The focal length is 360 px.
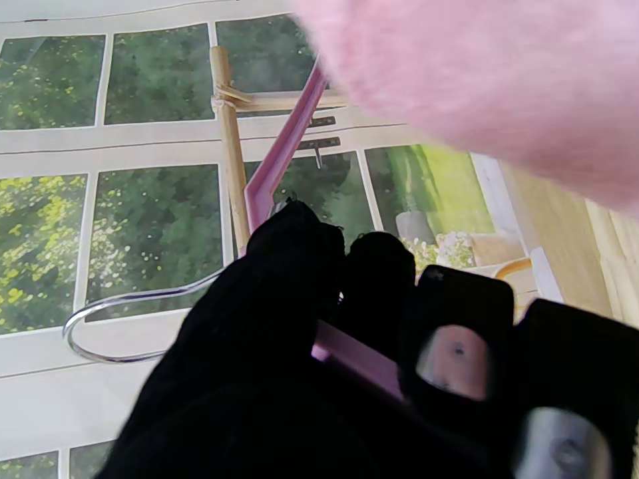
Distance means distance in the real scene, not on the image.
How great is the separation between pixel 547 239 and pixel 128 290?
51.8 cm

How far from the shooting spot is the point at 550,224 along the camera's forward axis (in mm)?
402

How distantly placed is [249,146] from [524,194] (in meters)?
0.394

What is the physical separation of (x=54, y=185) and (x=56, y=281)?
0.462 feet

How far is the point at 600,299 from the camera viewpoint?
35.0 centimetres

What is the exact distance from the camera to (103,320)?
1.512 ft

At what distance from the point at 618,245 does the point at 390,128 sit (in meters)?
0.379

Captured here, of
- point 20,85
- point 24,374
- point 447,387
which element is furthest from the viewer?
point 20,85

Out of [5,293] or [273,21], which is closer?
[5,293]

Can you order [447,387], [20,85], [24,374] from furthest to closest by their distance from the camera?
[20,85] → [24,374] → [447,387]

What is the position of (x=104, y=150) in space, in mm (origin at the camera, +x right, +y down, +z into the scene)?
(-326, -136, 536)

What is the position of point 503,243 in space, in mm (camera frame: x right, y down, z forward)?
(256, 5, 518)

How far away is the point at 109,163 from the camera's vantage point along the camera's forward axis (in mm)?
529

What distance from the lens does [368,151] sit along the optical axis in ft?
1.969

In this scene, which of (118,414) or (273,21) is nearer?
(118,414)

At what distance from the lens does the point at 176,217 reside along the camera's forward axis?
1.709ft

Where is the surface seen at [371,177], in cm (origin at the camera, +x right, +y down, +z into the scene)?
(8.1, -9.8, 58.4)

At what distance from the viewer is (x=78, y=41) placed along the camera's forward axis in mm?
598

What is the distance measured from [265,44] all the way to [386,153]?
0.297 m

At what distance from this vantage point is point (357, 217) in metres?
0.557

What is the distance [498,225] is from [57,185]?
2.071ft

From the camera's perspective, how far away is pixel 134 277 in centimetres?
48.5

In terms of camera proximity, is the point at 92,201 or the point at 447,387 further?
the point at 92,201
